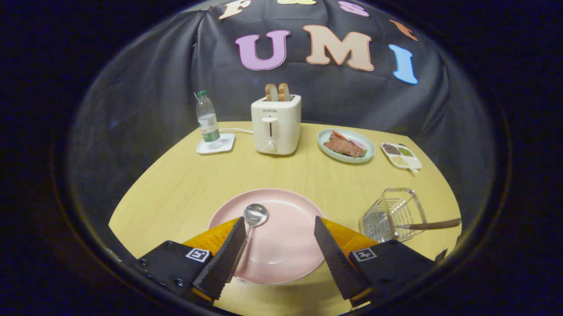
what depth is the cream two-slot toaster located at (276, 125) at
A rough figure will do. 36 cm
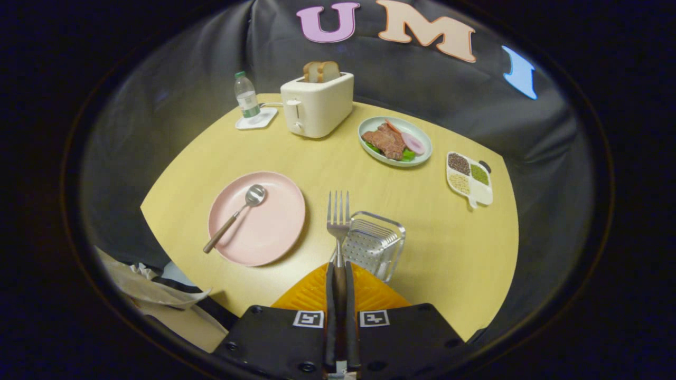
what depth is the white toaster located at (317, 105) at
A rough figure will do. 33 cm
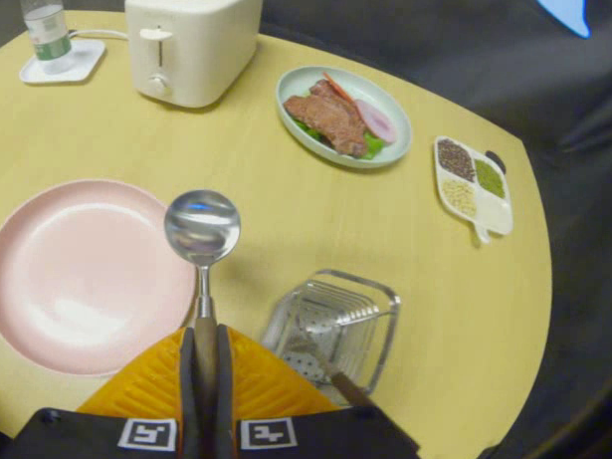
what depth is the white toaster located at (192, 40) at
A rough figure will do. 28 cm
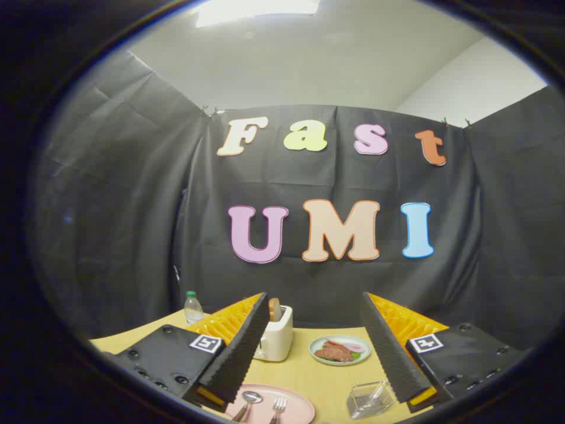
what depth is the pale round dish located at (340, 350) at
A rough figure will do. 43 cm
